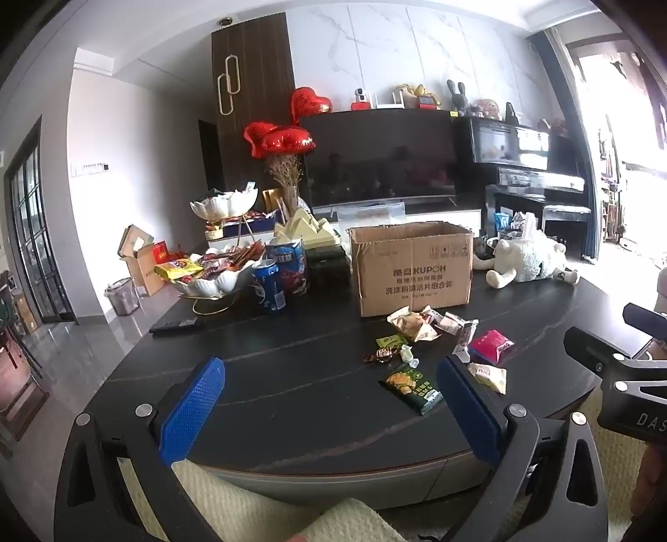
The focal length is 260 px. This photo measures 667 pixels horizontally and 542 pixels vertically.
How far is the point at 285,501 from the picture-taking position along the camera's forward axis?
0.23m

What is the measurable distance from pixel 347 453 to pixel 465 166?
6.727 ft

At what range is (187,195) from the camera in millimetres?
2943

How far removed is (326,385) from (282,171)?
163.4 cm

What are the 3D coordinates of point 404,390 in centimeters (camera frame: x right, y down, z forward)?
(9.7, 14.0, 30.6)

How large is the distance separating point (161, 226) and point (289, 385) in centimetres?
289.5

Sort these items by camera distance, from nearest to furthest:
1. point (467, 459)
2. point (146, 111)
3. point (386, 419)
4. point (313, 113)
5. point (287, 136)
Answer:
point (467, 459), point (386, 419), point (287, 136), point (313, 113), point (146, 111)

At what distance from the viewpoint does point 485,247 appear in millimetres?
679

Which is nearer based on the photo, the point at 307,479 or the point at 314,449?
the point at 307,479

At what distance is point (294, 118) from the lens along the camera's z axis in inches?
60.98

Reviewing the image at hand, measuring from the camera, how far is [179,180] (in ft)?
8.94

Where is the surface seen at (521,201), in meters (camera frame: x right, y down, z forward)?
(1.521, -0.653, 1.548)

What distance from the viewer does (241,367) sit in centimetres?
40.3

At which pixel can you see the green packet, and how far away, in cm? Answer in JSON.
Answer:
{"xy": [410, 386], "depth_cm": 31.1}

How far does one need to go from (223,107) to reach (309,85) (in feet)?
2.24

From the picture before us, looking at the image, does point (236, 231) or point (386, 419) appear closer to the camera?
point (386, 419)

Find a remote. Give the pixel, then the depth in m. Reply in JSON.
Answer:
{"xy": [173, 325], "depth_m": 0.531}

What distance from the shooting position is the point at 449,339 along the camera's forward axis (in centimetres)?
39.7

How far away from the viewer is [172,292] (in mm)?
1952

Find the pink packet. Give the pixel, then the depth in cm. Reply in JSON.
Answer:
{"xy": [492, 344], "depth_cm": 32.7}
